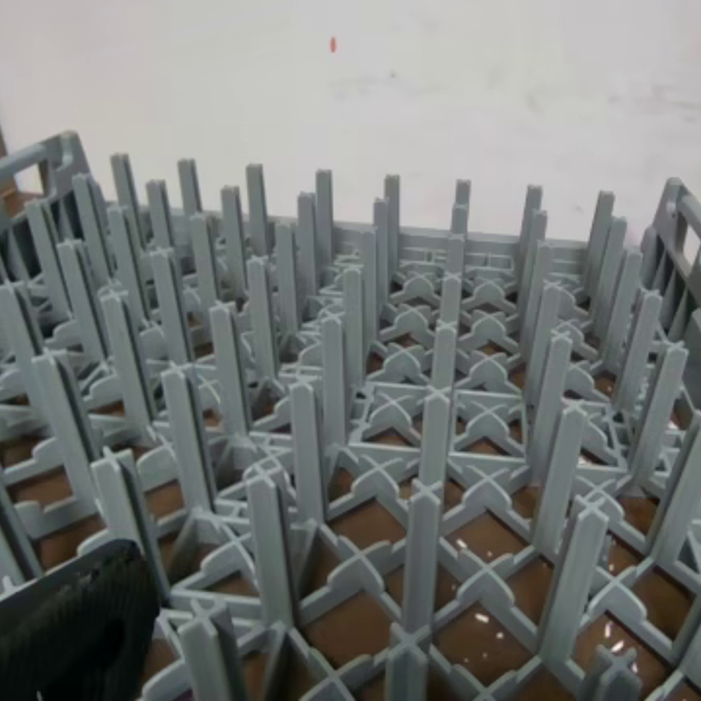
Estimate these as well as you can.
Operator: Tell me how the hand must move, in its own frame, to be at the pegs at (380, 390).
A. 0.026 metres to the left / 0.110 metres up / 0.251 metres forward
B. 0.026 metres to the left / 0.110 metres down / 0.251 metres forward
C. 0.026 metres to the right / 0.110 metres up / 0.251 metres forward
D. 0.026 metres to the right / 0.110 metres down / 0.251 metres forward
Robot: B
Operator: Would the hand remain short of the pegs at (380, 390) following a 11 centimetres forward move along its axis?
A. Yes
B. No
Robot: A
